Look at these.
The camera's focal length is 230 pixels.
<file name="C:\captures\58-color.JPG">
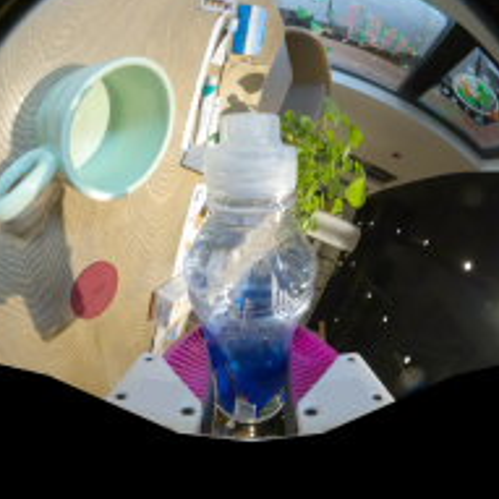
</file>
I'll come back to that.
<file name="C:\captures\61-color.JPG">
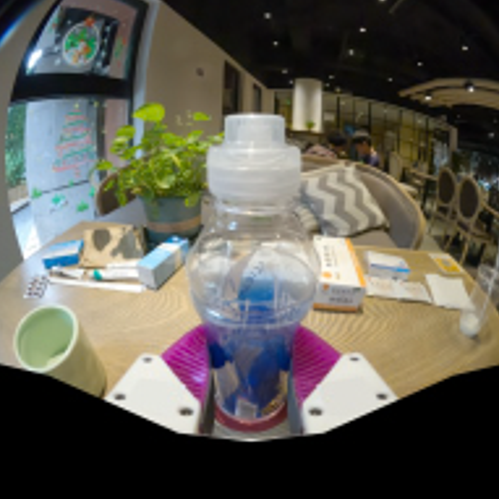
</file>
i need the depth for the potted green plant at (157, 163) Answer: 37.2 centimeters.
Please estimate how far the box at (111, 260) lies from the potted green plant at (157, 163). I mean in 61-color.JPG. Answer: 21.2 centimeters.
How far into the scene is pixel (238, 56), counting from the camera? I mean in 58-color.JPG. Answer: 27.7 centimeters.
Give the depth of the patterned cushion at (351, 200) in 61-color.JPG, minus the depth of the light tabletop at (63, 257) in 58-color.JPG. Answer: 90.8 centimeters.
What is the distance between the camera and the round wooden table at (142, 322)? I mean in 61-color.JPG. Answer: 28.4 centimeters.
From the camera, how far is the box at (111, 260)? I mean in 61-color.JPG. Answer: 39.7 centimeters.
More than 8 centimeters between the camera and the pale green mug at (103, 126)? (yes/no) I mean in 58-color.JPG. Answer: Yes.
